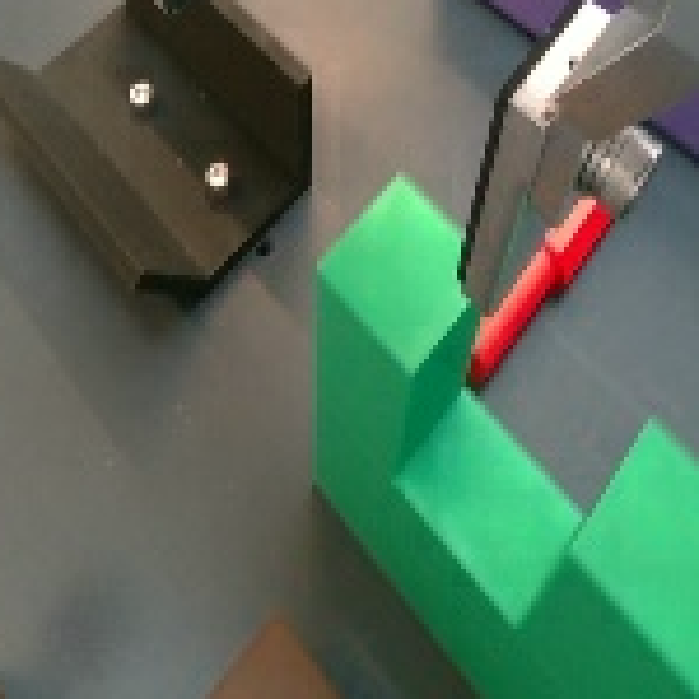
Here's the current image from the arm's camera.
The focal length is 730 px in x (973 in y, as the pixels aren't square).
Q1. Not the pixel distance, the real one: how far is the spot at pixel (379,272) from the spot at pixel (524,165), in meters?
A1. roughly 0.059 m

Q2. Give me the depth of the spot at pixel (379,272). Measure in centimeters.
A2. roughly 17.1 cm

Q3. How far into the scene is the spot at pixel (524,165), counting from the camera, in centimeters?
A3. roughly 11.7 cm

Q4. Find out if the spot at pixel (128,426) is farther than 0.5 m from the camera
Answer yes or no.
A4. no

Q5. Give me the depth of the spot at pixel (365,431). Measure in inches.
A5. roughly 7.8 in

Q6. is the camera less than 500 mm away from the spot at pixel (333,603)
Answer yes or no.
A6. yes

